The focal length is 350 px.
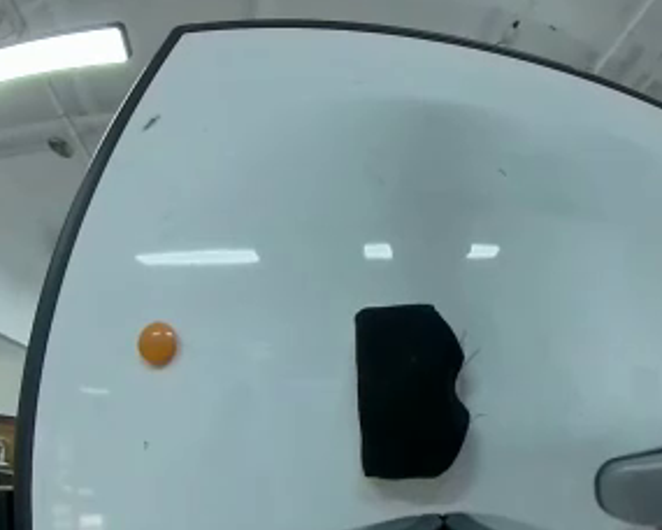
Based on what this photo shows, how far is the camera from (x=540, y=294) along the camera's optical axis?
0.260m

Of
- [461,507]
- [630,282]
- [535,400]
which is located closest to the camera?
[461,507]

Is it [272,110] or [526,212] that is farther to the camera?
[272,110]

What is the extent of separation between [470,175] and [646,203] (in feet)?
0.759

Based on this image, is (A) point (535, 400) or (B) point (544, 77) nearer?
(A) point (535, 400)

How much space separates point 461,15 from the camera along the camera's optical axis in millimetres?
2054

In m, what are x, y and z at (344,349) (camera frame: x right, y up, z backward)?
(0.009, -0.060, -0.247)

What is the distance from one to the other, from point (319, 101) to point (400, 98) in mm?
88

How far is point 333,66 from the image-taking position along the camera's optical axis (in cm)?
41.0

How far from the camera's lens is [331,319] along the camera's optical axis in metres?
0.259

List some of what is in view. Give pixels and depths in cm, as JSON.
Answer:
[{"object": "eraser", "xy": [409, 394], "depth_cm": 21.9}]

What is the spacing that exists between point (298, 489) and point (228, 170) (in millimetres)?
273

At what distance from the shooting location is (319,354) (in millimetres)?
247

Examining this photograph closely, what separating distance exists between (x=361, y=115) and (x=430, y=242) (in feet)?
0.548

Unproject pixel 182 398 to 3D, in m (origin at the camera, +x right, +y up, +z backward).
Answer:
(-0.108, -0.090, -0.237)

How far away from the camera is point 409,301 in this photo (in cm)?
26.3

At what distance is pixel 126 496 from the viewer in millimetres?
206

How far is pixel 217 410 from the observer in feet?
0.761
